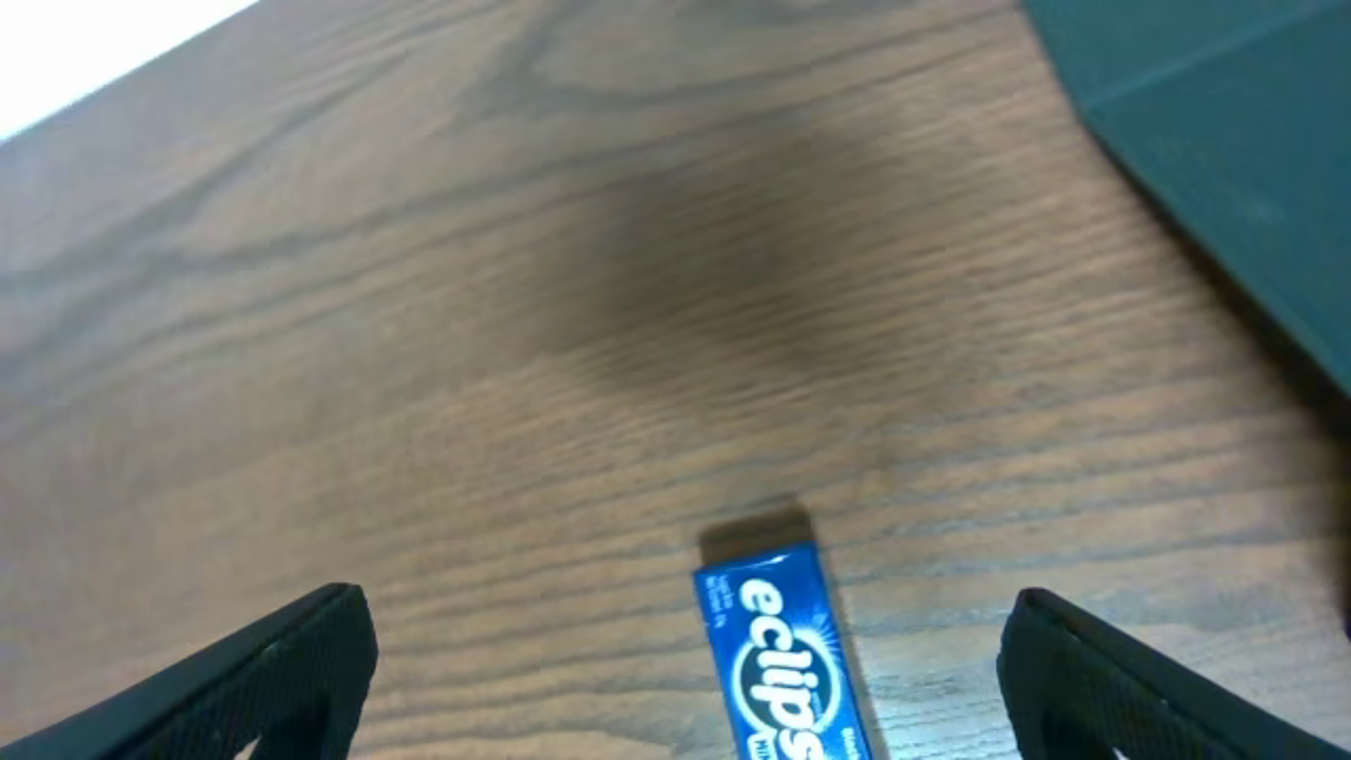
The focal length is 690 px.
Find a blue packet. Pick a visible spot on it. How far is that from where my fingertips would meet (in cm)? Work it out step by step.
Where the fingertips would meet: pixel (674, 624), depth ≈ 9.5 cm
Blue packet: pixel (763, 592), depth ≈ 19.9 cm
Ahead = object depth - fingertip depth = 19.9 - 9.5 = 10.4 cm
Right of the fingertips ≈ 2.5 cm
Down from the fingertips ≈ 2.7 cm
Total distance = √(ahead² + right² + down²) = √(10.4² + 2.5² + 2.7²) = 11.0 cm
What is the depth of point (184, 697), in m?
0.062
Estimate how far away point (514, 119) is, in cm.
26.7
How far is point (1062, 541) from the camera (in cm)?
20.1
